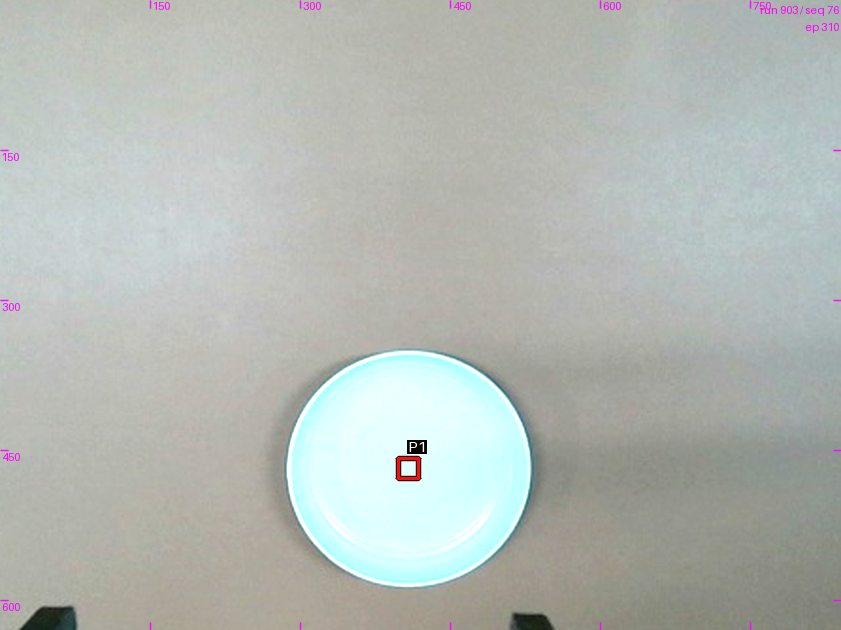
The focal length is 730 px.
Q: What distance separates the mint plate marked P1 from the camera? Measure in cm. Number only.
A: 62.3
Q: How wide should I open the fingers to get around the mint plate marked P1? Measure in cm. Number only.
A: 20.2
